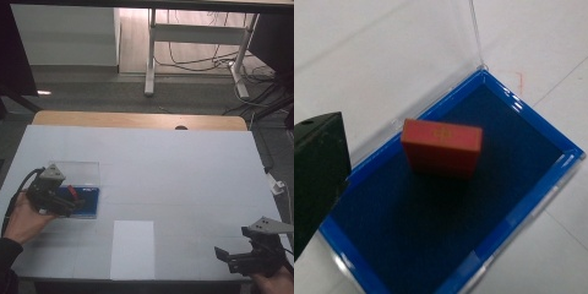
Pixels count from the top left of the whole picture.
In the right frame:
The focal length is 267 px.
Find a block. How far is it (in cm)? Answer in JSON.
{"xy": [444, 147], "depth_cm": 10.9}
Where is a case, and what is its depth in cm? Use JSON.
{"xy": [545, 184], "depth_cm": 14.6}
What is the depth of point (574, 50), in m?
0.205
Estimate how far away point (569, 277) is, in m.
0.141
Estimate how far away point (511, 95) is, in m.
0.166
